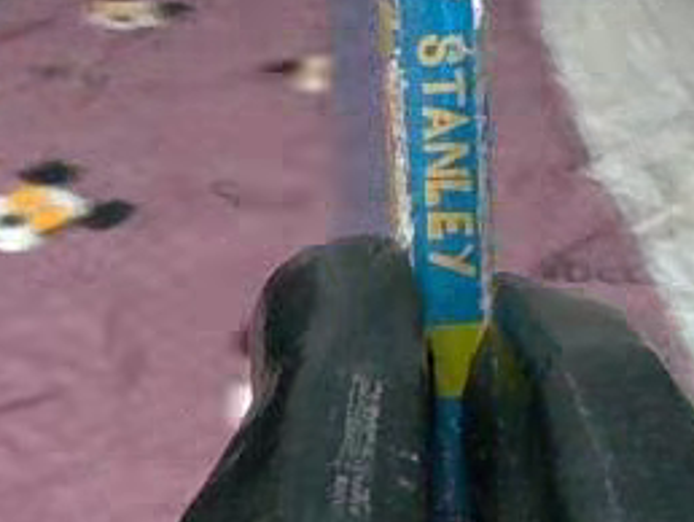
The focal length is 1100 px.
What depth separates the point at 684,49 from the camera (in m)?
1.20

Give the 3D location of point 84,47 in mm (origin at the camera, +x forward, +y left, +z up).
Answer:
(1171, 284, 231)

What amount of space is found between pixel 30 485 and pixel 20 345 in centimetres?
14.1

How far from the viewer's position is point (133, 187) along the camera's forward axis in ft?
3.03

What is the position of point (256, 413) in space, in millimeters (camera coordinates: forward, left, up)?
(77, 6, -11)

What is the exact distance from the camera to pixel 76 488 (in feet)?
2.04

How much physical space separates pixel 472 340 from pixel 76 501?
22.14 inches

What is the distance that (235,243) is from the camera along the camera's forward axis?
84.7 cm

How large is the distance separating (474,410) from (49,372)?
666mm

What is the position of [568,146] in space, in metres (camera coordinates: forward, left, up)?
(0.944, -0.194, 0.100)

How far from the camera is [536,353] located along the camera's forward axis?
3.09 inches

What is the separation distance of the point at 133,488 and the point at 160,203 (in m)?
0.33

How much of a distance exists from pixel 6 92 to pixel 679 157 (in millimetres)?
653

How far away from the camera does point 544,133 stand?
0.98 metres

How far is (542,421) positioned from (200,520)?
2.3 centimetres

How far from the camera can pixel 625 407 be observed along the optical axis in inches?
2.81

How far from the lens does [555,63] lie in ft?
3.83

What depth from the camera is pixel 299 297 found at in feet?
0.29
